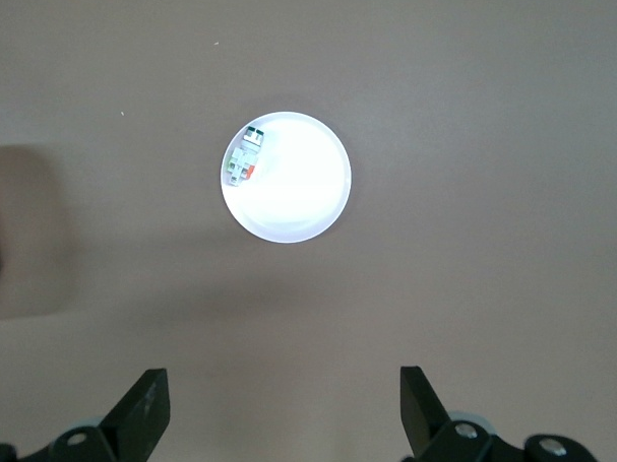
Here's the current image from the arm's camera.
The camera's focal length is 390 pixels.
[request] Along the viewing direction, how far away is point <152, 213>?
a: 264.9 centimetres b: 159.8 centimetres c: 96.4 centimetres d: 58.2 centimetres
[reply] d: 58.2 centimetres
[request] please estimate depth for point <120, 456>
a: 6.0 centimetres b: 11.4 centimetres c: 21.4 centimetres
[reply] b: 11.4 centimetres
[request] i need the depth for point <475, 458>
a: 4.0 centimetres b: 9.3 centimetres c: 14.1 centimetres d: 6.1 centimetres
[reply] b: 9.3 centimetres
